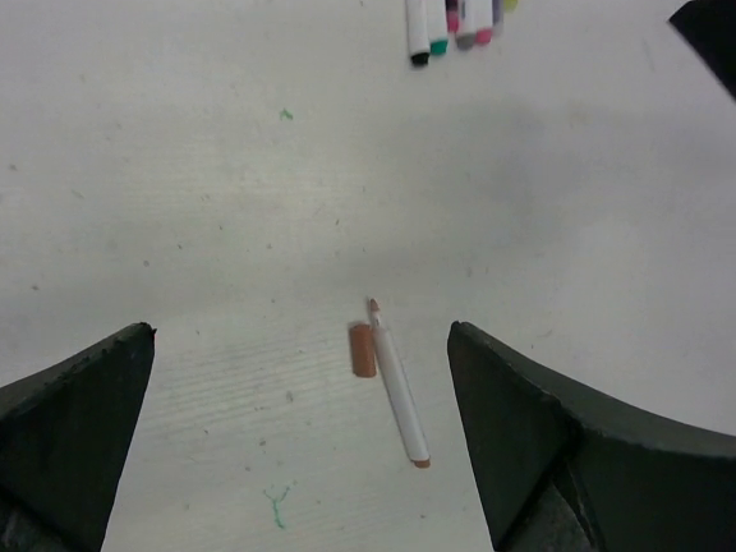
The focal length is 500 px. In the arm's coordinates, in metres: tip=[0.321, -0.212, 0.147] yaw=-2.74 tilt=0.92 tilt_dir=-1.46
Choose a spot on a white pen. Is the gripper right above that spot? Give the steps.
White pen: at (391, 367)
Going straight down, the gripper lands at: (231, 301)
Gap right in the image ≈ 0.097 m
Gap up in the image ≈ -0.042 m
Image right, in the arm's axes = (cos(yaw), sin(yaw)) = (cos(-2.74), sin(-2.74)) = (-0.920, -0.391)
Image up, in the arm's axes = (-sin(yaw), cos(yaw)) = (0.391, -0.920)
Move = gap right * image right + gap up * image up = 0.097 * (-0.920, -0.391) + (-0.042) * (0.391, -0.920) = (-0.106, 0.001) m
Goal = tip + move = (0.321, -0.212) + (-0.106, 0.001) = (0.215, -0.211) m
Distance to move = sqrt((-0.106)^2 + 0.001^2) = 0.106 m
Lined up (within 0.02 m)? 0.106 >= 0.02, so no
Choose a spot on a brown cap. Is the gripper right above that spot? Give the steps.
Brown cap: at (362, 345)
Going straight down, the gripper lands at: (231, 301)
Gap right in the image ≈ 0.077 m
Gap up in the image ≈ -0.027 m
Image right, in the arm's axes = (cos(yaw), sin(yaw)) = (cos(-2.74), sin(-2.74)) = (-0.920, -0.391)
Image up, in the arm's axes = (-sin(yaw), cos(yaw)) = (0.391, -0.920)
Move = gap right * image right + gap up * image up = 0.077 * (-0.920, -0.391) + (-0.027) * (0.391, -0.920) = (-0.081, -0.005) m
Goal = tip + move = (0.321, -0.212) + (-0.081, -0.005) = (0.240, -0.217) m
Distance to move = sqrt((-0.081)^2 + (-0.005)^2) = 0.081 m
Lined up (within 0.02 m)? 0.081 >= 0.02, so no
